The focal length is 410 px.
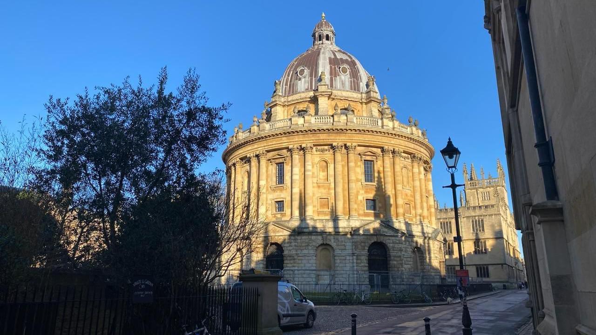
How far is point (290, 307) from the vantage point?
14.0 meters

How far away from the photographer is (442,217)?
7456cm

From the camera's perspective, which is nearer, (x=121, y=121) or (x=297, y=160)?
(x=121, y=121)

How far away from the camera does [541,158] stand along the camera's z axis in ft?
18.6

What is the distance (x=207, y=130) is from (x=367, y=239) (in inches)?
996

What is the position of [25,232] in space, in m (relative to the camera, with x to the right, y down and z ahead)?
(-6.57, 1.56, 9.85)

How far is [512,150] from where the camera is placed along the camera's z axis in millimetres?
12250

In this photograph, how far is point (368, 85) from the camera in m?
44.7

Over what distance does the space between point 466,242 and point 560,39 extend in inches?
2819

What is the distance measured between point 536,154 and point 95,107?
11751 millimetres

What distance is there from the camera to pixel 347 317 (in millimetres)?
18828

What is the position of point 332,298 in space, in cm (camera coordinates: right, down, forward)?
(234, 894, 2798)

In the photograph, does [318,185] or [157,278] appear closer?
[157,278]

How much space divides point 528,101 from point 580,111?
3.24m

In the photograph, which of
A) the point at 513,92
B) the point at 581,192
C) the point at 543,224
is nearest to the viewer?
the point at 581,192

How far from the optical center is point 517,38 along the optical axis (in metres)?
6.75

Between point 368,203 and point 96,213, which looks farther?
point 368,203

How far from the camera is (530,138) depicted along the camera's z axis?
7238 millimetres

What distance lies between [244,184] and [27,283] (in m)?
33.2

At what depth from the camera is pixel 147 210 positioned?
10.6 metres

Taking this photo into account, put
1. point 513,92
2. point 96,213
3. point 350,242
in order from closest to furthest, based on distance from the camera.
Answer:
point 513,92 < point 96,213 < point 350,242

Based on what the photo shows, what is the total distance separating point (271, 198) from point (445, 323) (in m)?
24.5

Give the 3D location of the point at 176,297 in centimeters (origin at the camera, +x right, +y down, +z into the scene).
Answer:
(-260, 279, 877)
